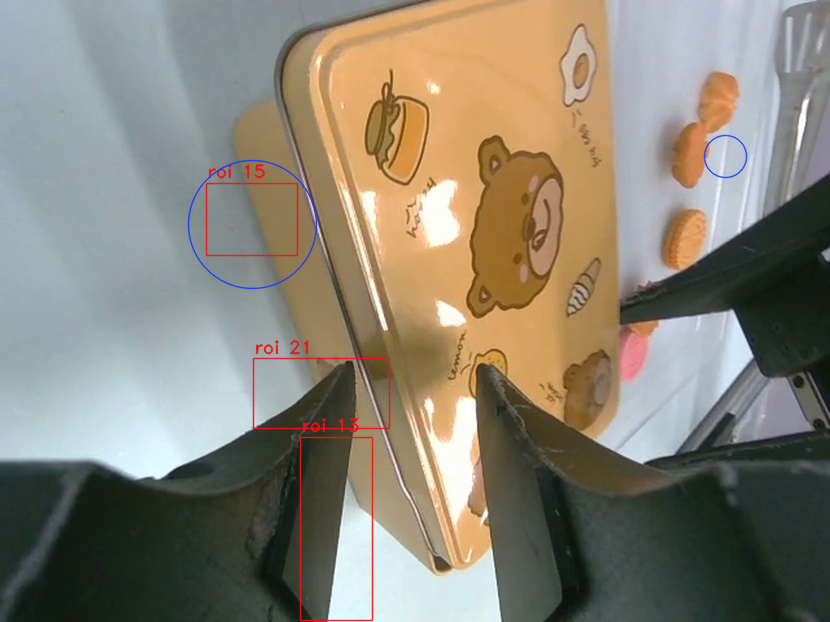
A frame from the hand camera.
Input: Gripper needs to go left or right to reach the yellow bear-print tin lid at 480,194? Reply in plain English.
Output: The yellow bear-print tin lid at 480,194? right.
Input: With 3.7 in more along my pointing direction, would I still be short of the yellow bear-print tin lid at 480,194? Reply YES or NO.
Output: NO
